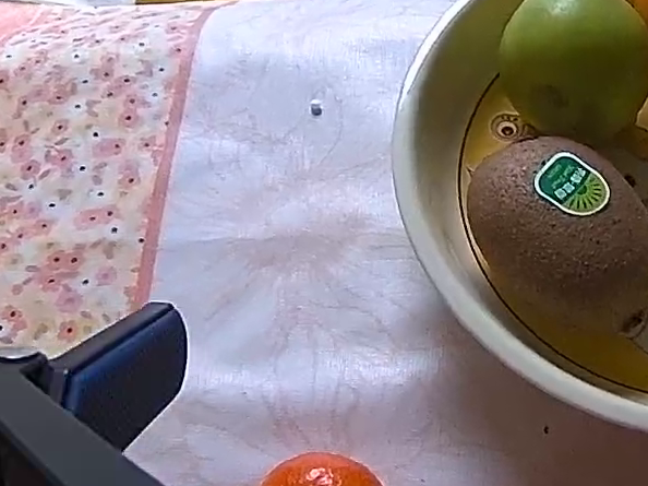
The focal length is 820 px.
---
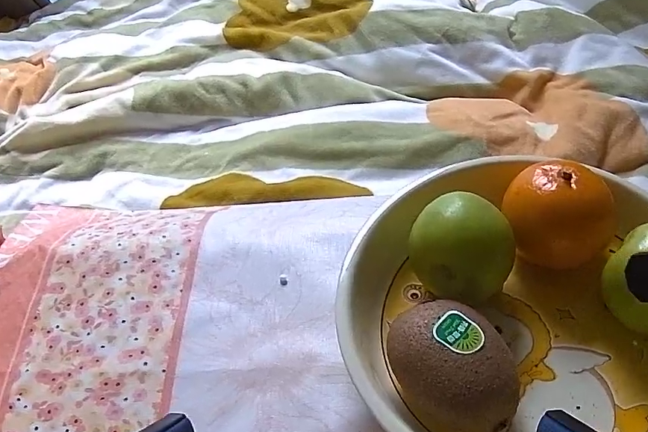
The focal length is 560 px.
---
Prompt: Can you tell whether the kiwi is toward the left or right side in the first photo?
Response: right

